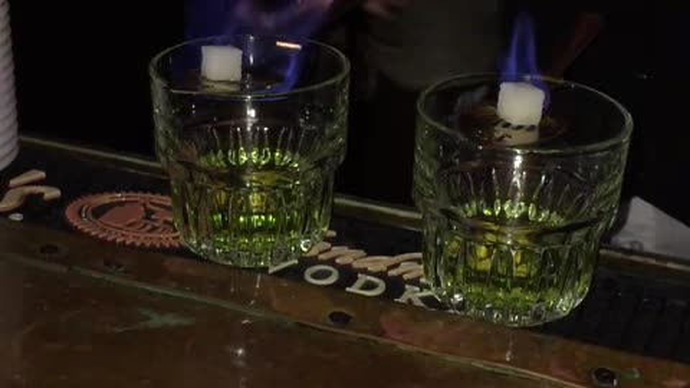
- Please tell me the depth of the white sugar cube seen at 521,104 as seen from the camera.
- 76.2 cm.
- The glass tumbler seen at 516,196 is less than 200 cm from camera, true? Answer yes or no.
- Yes.
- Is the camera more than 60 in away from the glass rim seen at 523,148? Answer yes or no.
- No.
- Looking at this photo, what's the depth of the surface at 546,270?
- 76.4 cm.
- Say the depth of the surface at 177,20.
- 95.8 cm.
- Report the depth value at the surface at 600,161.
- 74.6 cm.
